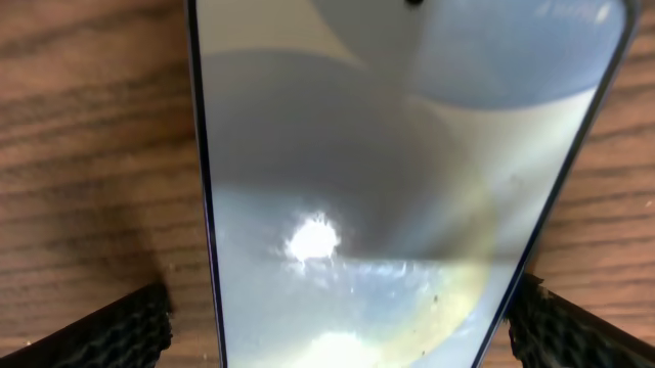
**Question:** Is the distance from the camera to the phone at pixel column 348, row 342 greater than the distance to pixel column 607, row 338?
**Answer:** Yes.

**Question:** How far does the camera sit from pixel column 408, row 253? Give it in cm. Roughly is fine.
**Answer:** 8 cm.

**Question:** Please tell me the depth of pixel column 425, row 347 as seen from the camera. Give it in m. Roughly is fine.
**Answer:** 0.10 m from the camera.

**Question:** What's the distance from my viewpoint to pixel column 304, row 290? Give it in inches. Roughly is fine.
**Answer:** Roughly 3 in from the viewpoint.

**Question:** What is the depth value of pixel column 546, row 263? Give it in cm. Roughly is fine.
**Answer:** Close to 9 cm.

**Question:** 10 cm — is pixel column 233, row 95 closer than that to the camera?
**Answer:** Yes.

